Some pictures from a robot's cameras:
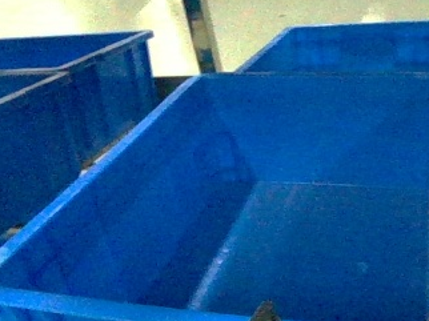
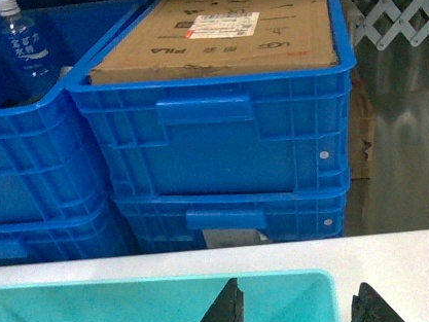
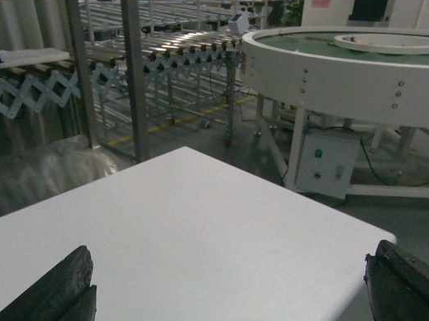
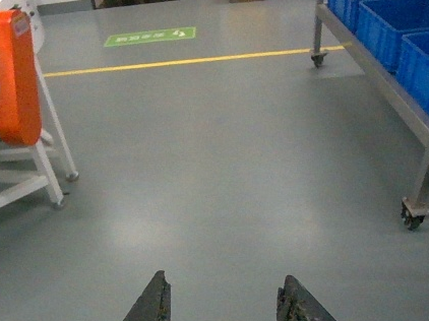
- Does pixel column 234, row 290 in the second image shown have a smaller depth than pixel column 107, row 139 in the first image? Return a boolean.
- true
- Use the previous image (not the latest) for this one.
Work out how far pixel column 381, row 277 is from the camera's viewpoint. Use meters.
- 0.093 m
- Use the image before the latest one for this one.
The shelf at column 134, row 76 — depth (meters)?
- 1.034 m
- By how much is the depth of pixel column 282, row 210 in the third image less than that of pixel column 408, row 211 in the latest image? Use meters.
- 0.887 m
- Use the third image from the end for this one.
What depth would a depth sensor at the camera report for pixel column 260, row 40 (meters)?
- 0.556 m
